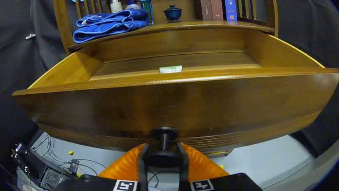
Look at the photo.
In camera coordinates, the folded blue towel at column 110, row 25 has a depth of 10.0 in.
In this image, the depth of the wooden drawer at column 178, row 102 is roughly 4.6 in.
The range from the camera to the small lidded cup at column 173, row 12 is 16.0 in.
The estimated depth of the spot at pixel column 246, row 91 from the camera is 4.3 in.
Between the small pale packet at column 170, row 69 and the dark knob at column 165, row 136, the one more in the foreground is the dark knob.
